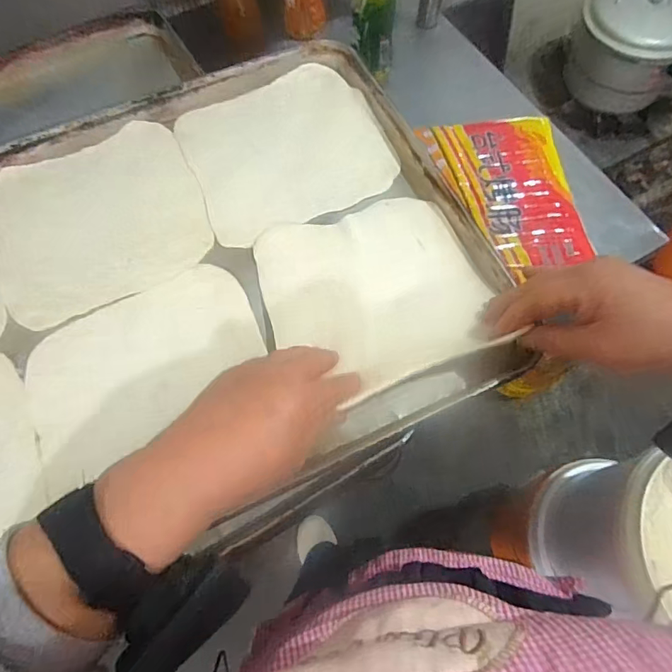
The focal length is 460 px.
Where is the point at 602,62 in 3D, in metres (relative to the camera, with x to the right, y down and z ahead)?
(0.685, -0.701, 1.181)

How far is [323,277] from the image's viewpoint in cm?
40.4

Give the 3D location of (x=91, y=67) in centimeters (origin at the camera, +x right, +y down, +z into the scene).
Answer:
(-29.6, -32.6, 55.8)

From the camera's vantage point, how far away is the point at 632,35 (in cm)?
110.1

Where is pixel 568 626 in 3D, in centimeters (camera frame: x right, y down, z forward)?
(11.5, 14.4, 22.8)

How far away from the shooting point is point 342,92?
482 millimetres

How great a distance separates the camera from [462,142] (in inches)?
25.51

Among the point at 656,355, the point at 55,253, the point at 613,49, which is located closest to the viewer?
the point at 656,355

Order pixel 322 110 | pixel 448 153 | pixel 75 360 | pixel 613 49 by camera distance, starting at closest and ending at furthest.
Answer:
pixel 75 360 < pixel 322 110 < pixel 448 153 < pixel 613 49

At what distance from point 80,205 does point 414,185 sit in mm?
323

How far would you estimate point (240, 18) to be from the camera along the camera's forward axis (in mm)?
741

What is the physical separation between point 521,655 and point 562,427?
127.0 centimetres

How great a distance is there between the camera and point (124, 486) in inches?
9.18

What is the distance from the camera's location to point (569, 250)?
0.584 meters

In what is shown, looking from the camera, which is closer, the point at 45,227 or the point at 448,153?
the point at 45,227

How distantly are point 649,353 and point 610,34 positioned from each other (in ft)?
4.048

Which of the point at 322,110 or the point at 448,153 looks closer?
the point at 322,110

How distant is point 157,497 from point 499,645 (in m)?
0.181

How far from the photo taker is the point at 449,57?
827 mm

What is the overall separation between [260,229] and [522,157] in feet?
1.365

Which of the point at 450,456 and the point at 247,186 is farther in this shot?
the point at 450,456

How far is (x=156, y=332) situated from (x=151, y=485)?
0.186 meters

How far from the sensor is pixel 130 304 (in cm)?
40.2
